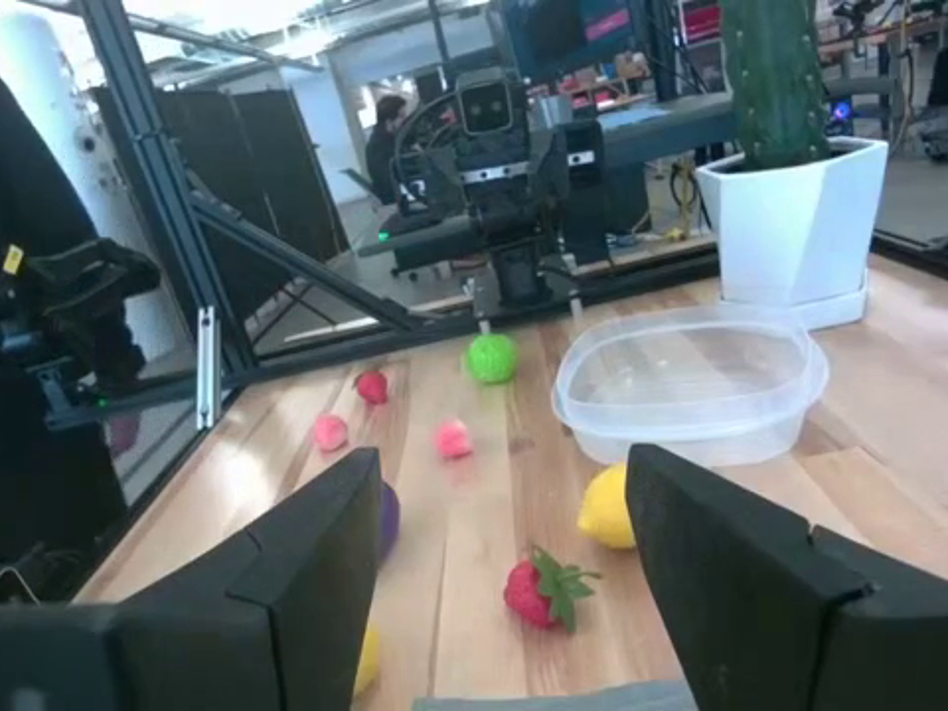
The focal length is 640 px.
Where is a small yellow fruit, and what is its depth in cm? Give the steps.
Position in the image: (603, 514)
Edges: (598, 474), (608, 546)
Span in pixels = √((608 − 598)² + (546 − 474)²) = 73 px
True span ≈ 3.9 cm
Distance from the camera = focal length × true span / span in pixels = 640 × 3.9 / 73 = 34.2 cm
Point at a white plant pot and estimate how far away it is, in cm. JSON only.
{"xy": [790, 214], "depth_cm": 50.2}
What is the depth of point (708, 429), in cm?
36.8
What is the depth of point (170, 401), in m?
0.812
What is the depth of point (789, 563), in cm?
6.5
